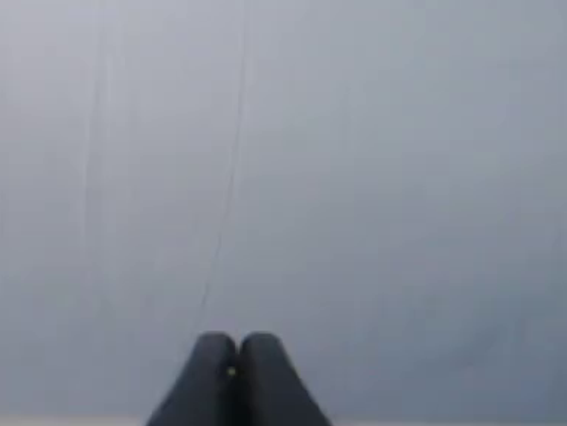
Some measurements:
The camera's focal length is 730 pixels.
<question>distance camera pixel [566, 270]
I need it in meters. Reply in plain English.</question>
<answer>The camera is separated from pixel [566, 270] by 0.862 meters.</answer>
<question>Camera-to-pixel [283, 310] range? I need it in meters. Reply in plain English.</question>
<answer>Pixel [283, 310] lies at roughly 0.833 meters from the camera.</answer>
<question>What distance is pixel [232, 376] from the camera at? I need it in meters. Reply in plain English.</question>
<answer>Pixel [232, 376] sits 0.101 meters from the camera.</answer>
<question>How far is pixel [380, 362] from where the picture was taken? I need it in meters. Reply in plain English.</question>
<answer>The camera depth at pixel [380, 362] is 0.849 meters.</answer>
